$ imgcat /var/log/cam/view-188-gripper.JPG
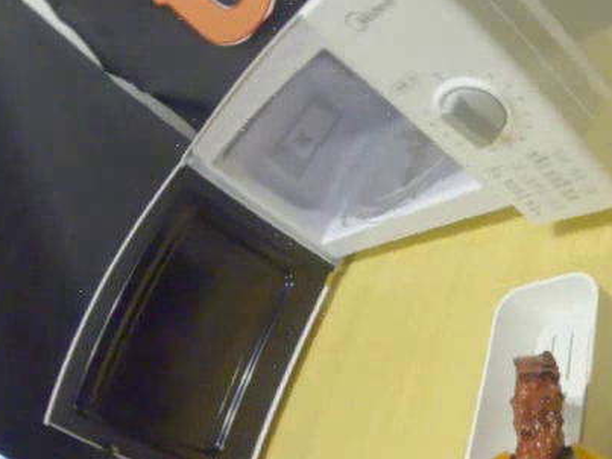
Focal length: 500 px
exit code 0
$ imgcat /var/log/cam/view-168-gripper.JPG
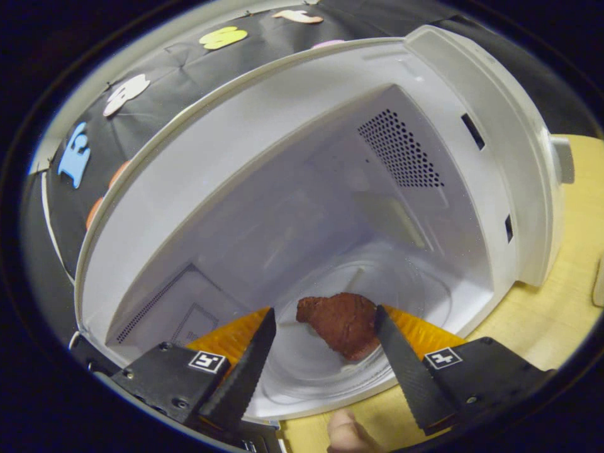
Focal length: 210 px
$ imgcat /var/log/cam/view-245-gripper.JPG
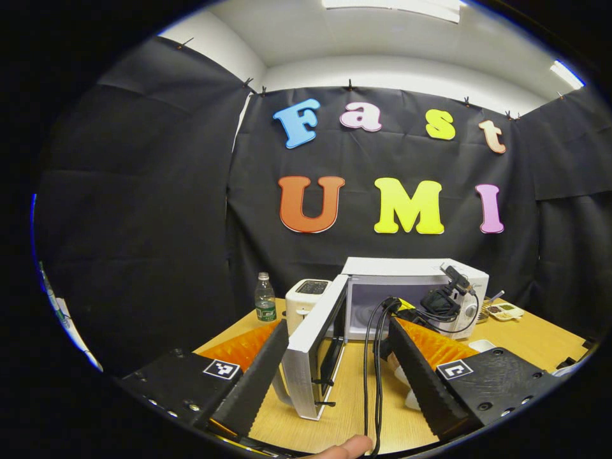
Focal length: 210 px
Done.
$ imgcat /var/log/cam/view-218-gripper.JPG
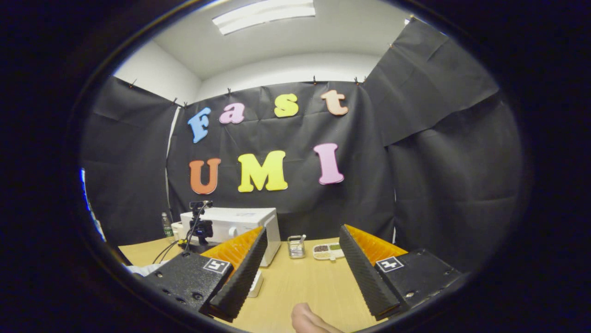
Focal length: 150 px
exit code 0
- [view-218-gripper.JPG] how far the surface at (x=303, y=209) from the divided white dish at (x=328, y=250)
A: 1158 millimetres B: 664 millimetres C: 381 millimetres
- C
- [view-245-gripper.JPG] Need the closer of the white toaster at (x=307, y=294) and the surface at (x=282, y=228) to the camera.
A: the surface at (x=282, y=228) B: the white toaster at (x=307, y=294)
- B
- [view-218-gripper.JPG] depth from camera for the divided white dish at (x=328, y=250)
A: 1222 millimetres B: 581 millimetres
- B
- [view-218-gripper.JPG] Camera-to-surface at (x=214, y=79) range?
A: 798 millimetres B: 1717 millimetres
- B
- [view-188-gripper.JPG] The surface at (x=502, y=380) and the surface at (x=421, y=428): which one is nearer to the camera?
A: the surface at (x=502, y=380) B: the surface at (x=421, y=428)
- A
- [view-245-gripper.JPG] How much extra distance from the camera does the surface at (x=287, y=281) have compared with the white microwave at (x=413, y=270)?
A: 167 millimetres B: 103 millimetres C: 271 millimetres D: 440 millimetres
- D
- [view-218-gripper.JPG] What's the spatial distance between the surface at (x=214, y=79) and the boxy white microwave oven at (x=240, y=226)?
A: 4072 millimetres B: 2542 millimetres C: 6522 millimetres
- B
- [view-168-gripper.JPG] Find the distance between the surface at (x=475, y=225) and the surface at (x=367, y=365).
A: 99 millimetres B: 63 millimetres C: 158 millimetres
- C
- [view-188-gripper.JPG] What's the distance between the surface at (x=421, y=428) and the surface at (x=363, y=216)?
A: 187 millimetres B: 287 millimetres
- B
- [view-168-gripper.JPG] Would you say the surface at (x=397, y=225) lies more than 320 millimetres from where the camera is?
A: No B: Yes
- A
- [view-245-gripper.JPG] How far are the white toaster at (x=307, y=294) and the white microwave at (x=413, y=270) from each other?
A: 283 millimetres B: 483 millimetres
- A
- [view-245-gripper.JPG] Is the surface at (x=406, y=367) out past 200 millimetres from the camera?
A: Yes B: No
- B
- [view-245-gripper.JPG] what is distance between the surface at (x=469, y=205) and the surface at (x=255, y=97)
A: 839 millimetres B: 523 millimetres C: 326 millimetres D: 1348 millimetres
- D
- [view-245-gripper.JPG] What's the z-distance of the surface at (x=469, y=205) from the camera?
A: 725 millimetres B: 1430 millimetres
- A
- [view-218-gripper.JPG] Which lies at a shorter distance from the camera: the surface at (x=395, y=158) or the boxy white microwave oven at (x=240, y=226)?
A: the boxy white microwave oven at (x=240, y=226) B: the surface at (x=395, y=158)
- A
